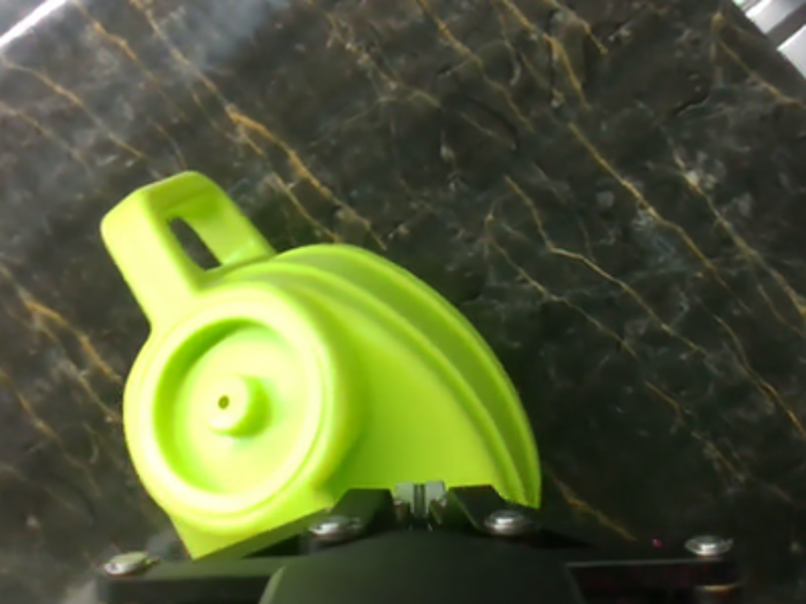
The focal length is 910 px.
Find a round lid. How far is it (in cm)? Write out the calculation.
Location: (239, 427)
Endpoints: (150, 490), (322, 340)
Apparent span = √((322 - 150)² + (490 - 340)²) = 228 px
Actual span ≈ 7.7 cm
Distance = focal length · actual span / apparent span = 910 · 7.7 / 228 = 30.7 cm
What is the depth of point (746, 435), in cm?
45.2
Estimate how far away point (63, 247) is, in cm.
48.1
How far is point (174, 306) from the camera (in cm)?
32.3
